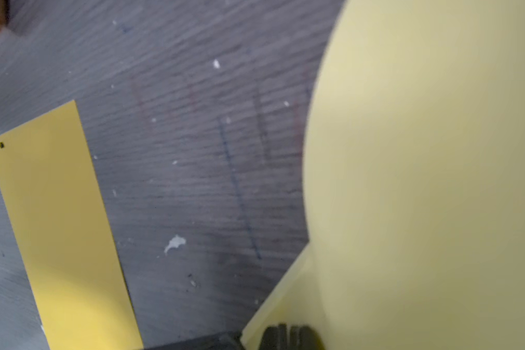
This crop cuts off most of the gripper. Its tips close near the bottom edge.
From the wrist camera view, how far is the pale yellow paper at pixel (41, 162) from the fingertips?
16.3 centimeters.
